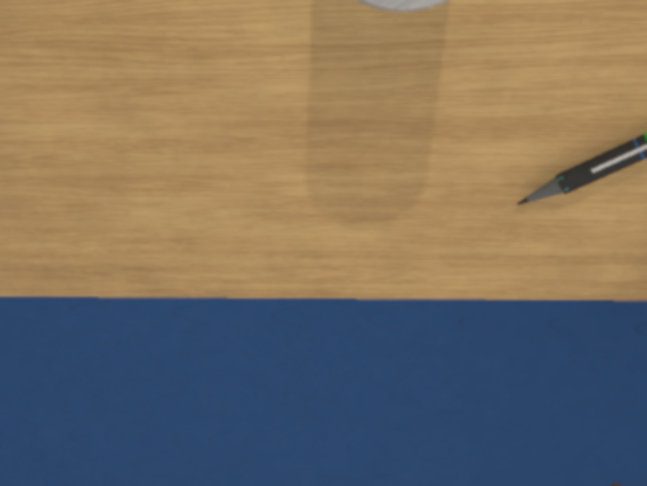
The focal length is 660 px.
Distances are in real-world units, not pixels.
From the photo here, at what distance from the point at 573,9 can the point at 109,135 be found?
12.75 inches

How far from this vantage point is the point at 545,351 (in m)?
2.458

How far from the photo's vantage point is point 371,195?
54.0 centimetres

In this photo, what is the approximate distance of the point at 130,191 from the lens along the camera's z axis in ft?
1.760

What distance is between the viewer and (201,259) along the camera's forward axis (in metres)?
0.609

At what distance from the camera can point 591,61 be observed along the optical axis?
44.0 centimetres

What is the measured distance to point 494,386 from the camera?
2684mm

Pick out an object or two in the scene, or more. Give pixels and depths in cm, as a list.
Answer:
- marker (603,165): 49.4 cm

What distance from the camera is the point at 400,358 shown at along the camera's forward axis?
98.89 inches

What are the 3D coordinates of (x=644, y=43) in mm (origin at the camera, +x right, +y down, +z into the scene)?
(199, -124, 430)

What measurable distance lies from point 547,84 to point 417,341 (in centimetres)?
202.1

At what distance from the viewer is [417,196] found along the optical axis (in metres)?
0.541

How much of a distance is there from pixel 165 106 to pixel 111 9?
0.262ft

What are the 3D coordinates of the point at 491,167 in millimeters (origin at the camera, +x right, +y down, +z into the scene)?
(127, -57, 515)
